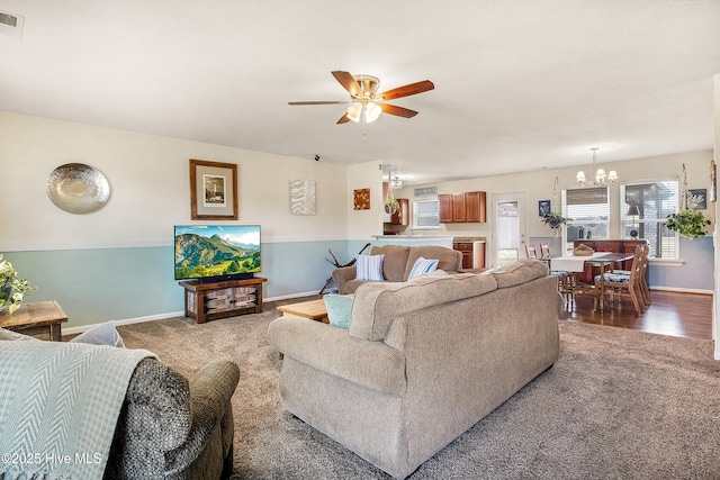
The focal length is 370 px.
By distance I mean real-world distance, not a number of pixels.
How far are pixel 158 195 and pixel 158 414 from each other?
4556 mm

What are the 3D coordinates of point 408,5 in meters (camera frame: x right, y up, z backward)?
(0.27, 1.31, -2.05)

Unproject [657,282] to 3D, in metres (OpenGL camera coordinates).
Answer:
(5.26, -0.76, -6.48)

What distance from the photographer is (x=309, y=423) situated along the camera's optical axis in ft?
6.68

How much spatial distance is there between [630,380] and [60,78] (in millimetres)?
5013

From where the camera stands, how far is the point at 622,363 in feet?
9.84

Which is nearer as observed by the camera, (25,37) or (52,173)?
(25,37)

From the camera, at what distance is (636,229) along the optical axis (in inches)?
263

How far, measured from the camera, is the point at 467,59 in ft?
8.87

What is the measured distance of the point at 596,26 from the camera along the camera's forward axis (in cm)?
228

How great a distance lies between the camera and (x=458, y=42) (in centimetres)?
245

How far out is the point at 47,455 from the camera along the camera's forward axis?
31.6 inches

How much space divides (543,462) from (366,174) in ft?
18.0

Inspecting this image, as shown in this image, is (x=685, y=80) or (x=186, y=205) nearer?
(x=685, y=80)

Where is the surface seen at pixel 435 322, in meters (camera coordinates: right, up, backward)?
(0.36, -0.39, -1.76)

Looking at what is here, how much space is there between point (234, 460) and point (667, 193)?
7738 millimetres

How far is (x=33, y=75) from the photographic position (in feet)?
9.66

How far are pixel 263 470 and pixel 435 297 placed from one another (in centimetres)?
116

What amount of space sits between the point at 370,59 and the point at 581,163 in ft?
19.4

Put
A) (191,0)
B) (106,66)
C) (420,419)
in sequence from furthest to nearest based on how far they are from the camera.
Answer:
(106,66), (191,0), (420,419)

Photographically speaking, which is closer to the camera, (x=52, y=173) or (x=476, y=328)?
(x=476, y=328)

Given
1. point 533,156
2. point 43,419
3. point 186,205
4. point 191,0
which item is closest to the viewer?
point 43,419

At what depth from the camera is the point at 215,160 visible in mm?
5270
